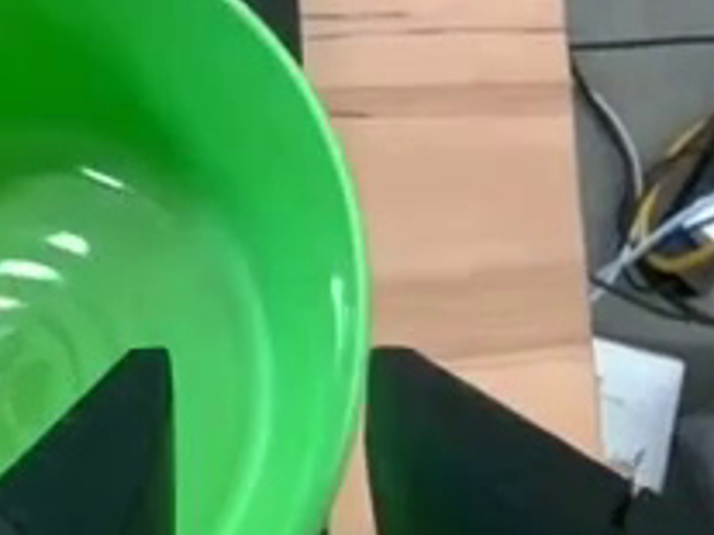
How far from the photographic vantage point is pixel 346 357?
135 millimetres

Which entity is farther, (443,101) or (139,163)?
(443,101)

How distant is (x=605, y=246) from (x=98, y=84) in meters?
1.35

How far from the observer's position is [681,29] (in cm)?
149.4

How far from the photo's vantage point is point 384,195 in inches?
15.32

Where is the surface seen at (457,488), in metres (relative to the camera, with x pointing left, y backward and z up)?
(-0.007, -0.084, -0.016)

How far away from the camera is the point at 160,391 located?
0.306ft

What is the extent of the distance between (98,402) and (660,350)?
1.35 metres

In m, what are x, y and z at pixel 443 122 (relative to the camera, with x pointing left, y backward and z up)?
(-0.029, -0.399, 0.051)

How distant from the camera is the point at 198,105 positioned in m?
0.15

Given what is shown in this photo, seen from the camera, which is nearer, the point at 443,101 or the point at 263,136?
the point at 263,136

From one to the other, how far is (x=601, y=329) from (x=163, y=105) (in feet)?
4.30

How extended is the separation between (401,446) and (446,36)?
1.056ft

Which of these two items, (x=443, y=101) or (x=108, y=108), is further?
(x=443, y=101)

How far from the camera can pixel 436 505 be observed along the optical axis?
8.9 centimetres

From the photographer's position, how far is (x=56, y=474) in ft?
0.25

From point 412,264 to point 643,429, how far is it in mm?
1026

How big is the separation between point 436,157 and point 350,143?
3.2 centimetres

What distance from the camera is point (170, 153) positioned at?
16.3 centimetres

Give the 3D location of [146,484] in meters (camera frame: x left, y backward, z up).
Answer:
(0.015, -0.077, -0.015)

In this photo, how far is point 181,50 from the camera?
0.15 meters
